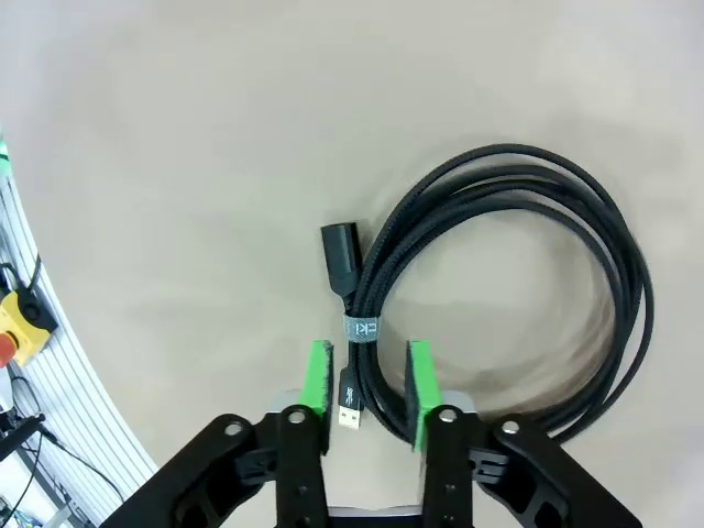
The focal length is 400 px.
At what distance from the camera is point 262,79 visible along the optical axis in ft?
0.562

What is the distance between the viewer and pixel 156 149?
19.0cm

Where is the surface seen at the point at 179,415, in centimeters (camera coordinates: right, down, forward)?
(-11.6, 9.5, 23.8)

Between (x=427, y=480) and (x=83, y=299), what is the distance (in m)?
0.250

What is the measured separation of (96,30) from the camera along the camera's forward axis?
0.175 meters

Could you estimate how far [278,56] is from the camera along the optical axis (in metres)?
0.167

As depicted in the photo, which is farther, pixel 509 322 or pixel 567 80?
pixel 509 322

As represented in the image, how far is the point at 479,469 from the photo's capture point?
0.327ft

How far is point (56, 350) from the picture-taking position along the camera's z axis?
450 millimetres

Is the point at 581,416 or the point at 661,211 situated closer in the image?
the point at 661,211

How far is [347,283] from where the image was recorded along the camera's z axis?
0.178 meters

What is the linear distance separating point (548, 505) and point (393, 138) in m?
0.152

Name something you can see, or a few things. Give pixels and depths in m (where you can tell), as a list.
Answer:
- USB plug [349,404]: 0.205 m
- small tie [358,328]

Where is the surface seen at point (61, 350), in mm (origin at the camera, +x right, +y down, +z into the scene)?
(-412, 108, 448)

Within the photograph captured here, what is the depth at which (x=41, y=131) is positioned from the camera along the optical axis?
7.86 inches

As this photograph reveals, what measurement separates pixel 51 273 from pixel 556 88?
329mm

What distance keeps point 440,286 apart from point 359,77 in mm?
104

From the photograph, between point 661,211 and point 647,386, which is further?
point 647,386
